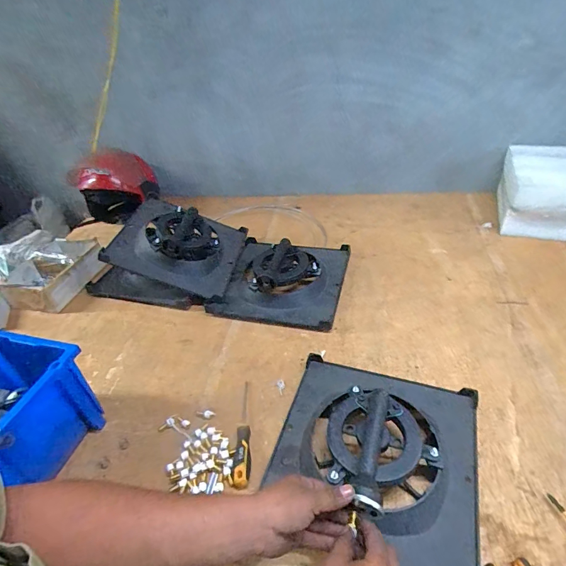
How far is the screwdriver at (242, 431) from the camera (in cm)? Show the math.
Opposite edges: (248, 383), (237, 490)
Actual span across the view ≈ 18.4 cm
Span in the image = √((248 − 237)² + (490 − 383)²) = 108 px
Focal length ≈ 370 px
Distance from the camera = focal length × actual span / span in the image = 370 × 18.4 / 108 = 63.0 cm
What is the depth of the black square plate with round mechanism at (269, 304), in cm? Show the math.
Opposite edges: (204, 304), (333, 322)
Actual span across the view ≈ 32.9 cm
Span in the image = √((333 − 204)² + (322 − 304)²) = 130 px
Distance from the camera = focal length × actual span / span in the image = 370 × 32.9 / 130 = 93.6 cm
